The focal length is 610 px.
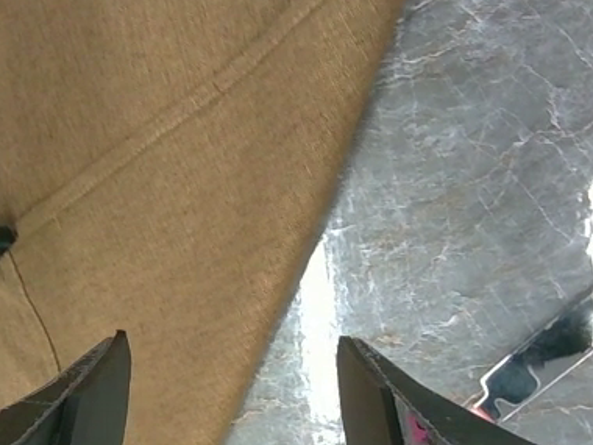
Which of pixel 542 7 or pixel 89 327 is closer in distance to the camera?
pixel 542 7

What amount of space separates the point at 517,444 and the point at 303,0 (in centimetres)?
20.2

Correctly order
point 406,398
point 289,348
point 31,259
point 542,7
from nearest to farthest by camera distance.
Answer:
1. point 406,398
2. point 542,7
3. point 289,348
4. point 31,259

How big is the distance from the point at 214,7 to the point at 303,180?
0.082 m

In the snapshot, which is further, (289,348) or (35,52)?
(35,52)

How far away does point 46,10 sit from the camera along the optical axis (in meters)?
0.289

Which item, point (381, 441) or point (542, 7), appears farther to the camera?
point (542, 7)

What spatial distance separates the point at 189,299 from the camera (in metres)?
0.289

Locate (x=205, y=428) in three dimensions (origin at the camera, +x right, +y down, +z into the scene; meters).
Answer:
(-0.046, 0.104, 0.299)

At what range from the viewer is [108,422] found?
11.7 cm

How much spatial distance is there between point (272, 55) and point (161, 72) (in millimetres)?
53

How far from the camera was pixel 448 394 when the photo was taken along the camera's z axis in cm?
25.3

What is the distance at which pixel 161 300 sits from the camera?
295 millimetres

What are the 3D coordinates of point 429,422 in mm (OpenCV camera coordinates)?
(20, 30, 91)

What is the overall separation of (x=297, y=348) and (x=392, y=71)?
124mm

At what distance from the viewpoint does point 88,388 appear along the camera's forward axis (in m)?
0.104

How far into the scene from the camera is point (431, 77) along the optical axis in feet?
0.773

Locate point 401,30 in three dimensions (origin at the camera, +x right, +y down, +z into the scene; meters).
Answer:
(0.038, -0.071, 0.236)

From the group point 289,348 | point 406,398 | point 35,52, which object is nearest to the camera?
point 406,398

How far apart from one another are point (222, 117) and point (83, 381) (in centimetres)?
17.7

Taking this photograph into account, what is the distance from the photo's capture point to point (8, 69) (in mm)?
303

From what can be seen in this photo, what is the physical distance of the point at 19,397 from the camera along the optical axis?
0.343 m

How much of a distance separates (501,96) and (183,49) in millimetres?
132
